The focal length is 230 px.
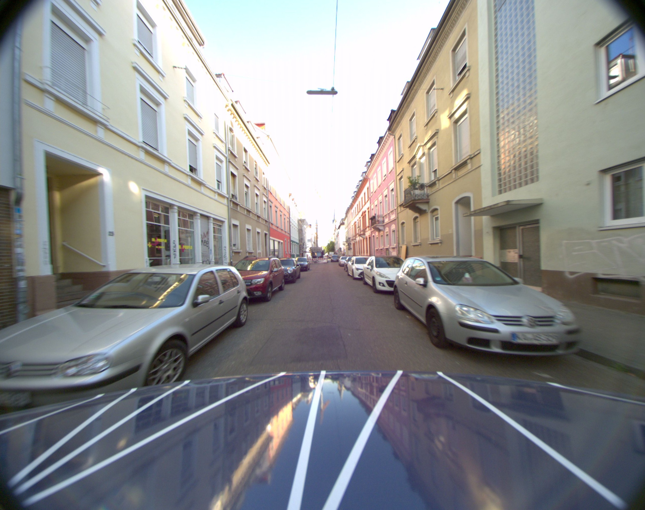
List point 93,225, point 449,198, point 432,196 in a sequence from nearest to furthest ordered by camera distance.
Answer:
point 93,225 → point 449,198 → point 432,196

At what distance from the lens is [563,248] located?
5683 mm

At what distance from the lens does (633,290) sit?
4511 mm

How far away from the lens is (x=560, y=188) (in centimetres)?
569

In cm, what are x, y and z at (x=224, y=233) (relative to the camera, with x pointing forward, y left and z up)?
(1355, 595, 145)

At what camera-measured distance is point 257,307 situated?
7.73 meters

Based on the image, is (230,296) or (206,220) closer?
(230,296)

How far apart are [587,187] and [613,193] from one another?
16.2 inches

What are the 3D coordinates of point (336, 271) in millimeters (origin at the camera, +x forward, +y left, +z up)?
(21878, -1213, -1373)

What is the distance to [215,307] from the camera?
13.0 ft

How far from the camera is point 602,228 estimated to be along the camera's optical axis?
16.1ft

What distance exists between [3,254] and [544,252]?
12.1 metres

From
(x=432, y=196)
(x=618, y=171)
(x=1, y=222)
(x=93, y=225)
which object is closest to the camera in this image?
(x=1, y=222)

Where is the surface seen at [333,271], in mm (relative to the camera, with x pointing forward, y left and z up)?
(22626, -946, -1360)

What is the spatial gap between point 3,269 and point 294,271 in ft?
32.8

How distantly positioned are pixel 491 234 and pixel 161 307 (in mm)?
9850

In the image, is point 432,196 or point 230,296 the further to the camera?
point 432,196

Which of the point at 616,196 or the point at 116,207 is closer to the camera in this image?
the point at 616,196

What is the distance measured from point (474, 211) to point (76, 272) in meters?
13.2

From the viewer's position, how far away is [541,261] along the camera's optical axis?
6343 millimetres

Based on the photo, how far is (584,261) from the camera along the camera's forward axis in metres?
5.23

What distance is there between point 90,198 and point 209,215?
5659mm

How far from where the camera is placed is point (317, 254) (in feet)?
167
